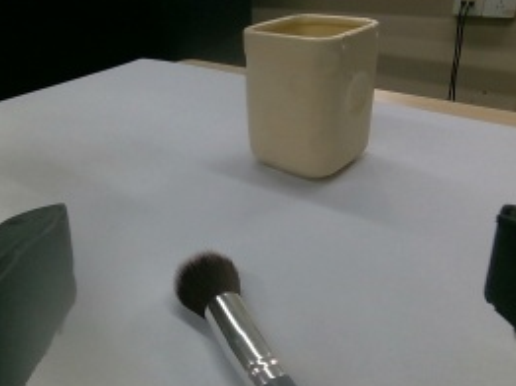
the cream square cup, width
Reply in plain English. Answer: About 9.6 centimetres, judging by the image.
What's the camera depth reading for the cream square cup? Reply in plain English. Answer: The depth is 29.3 centimetres.
